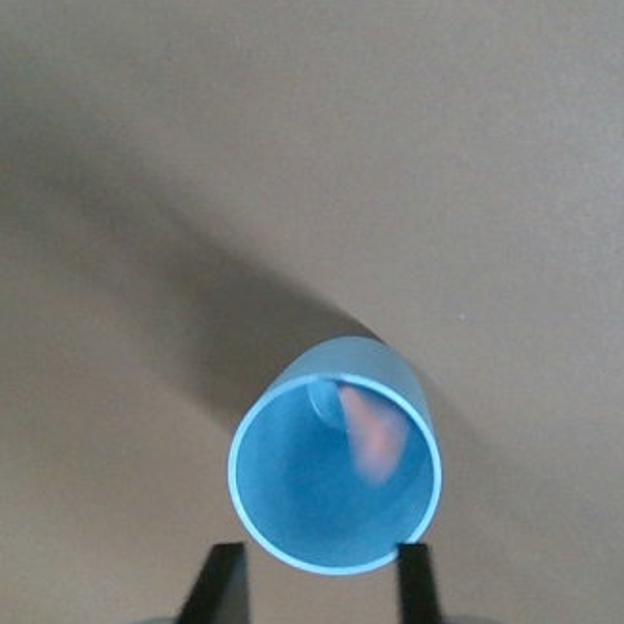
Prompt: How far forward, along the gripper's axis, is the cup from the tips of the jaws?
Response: roughly 184 mm

